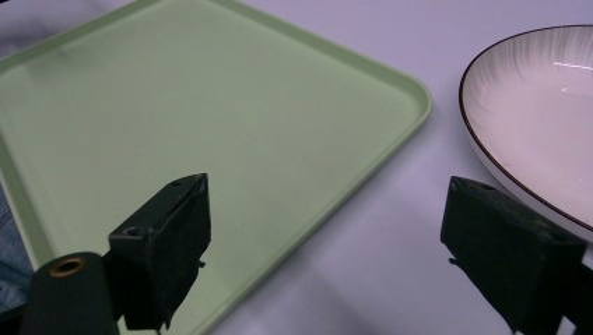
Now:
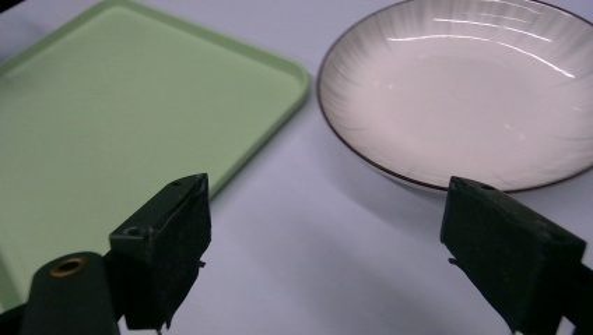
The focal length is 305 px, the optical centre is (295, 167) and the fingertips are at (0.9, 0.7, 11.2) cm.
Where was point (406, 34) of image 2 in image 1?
[541, 64]
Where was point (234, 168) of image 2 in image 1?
[345, 191]
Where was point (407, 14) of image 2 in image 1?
[548, 42]
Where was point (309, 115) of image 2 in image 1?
[430, 141]
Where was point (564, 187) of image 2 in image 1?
out of view
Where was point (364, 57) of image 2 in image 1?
[495, 84]
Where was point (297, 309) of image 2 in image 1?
out of view
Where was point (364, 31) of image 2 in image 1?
[499, 55]
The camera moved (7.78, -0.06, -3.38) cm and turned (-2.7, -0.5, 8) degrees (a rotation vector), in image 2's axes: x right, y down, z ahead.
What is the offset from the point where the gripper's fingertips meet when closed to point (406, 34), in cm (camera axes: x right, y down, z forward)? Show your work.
Match in image 1: (541, 64)
Lens distortion: small
With the camera's turn undone = (541, 64) rotated by (2.7, 0.5, -8) degrees = (532, 12)
Parallax in x = 532 - 406 = 126 px
Pixels from centre = 532 - 295 = 237 px
Depth = (focal length * move right - pixels from centre * move ahead) / parallax = (305 * 7.78 - 237 * (-3.38)) / 126 = (2372.9 - (-801.06)) / 126 = 3173.96 / 126 = 25.2 cm
Right of the camera = (x - centre x) * depth / focal length = (406 - 295) * 25.2 / 305 = 9.2 cm
Down from the camera = (y - centre y) * depth / focal length = (34 - 167) * 25.2 / 305 = -11.0 cm
From the fingertips = (right, down, depth) - fingertips = (9.2, -11.0, 25.2) - (0.9, 0.7, 11.2) = (8.3, -11.7, 14.0) cm
Between the fingers? no
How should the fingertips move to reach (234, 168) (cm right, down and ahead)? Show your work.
Match in image 1: (345, 191)
Lens distortion: small
With the camera's turn undone = (345, 191) rotated by (2.7, 0.5, -8) degrees = (349, 169)
Parallax in x = 349 - 234 = 115 px
Pixels from centre = 349 - 295 = 54 px
Depth = (focal length * move right - pixels from centre * move ahead) / parallax = (305 * 7.78 - 54 * (-3.38)) / 115 = (2372.9 - (-182.52)) / 115 = 2555.42 / 115 = 22.2 cm
Right of the camera = (x - centre x) * depth / focal length = (234 - 295) * 22.2 / 305 = -4.4 cm
Down from the camera = (y - centre y) * depth / focal length = (168 - 167) * 22.2 / 305 = 0.1 cm
From the fingertips = (right, down, depth) - fingertips = (-4.4, 0.1, 22.2) - (0.9, 0.7, 11.2) = (-5.3, -0.6, 11.0) cm
Between the fingers? no
